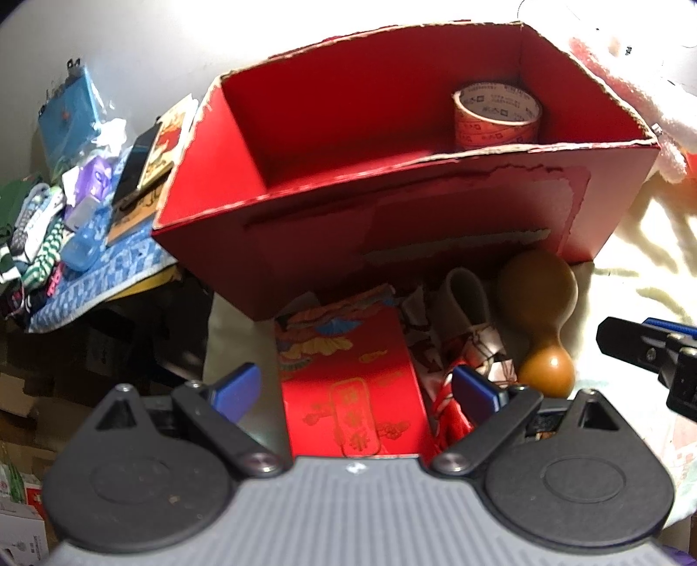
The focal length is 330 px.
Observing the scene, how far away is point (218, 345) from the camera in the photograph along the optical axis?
0.880ft

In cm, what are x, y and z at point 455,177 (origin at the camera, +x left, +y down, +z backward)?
(-4.3, -5.0, -13.6)

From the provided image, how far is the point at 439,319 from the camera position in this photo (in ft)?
0.70

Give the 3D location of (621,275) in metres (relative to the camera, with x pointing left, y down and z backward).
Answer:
(-0.223, -0.011, -0.209)

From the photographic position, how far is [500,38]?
0.705 feet

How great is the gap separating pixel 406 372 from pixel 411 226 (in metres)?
0.08

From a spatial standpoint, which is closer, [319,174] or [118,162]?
[319,174]

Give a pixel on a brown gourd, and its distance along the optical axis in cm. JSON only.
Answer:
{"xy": [540, 314], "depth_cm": 17.7}

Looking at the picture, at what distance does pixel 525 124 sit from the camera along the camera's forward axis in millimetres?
224

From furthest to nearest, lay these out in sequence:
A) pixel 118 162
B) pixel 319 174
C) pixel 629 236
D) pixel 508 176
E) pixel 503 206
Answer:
pixel 118 162 > pixel 319 174 > pixel 629 236 > pixel 503 206 > pixel 508 176

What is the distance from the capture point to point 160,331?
2.468 ft

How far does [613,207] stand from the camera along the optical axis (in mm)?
159

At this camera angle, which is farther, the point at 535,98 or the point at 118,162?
the point at 118,162

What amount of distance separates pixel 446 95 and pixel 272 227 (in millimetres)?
244

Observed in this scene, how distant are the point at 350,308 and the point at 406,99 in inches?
8.76

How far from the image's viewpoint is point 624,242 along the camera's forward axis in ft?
0.72

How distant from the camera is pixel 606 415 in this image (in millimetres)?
68

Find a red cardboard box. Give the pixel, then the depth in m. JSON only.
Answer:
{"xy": [392, 243], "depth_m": 0.180}

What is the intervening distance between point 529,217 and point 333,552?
0.18 m
